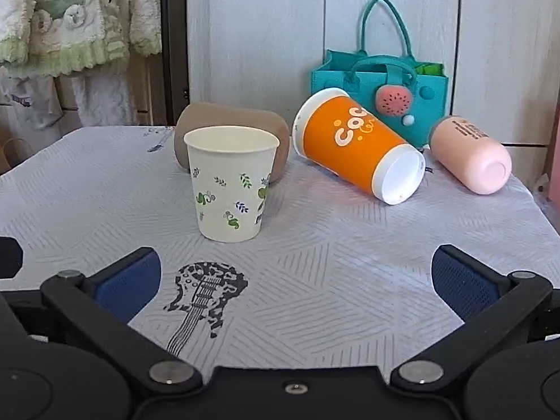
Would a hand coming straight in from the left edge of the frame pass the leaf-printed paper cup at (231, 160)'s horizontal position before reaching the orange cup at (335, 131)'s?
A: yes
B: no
A
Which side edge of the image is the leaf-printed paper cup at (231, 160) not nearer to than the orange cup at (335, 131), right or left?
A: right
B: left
A
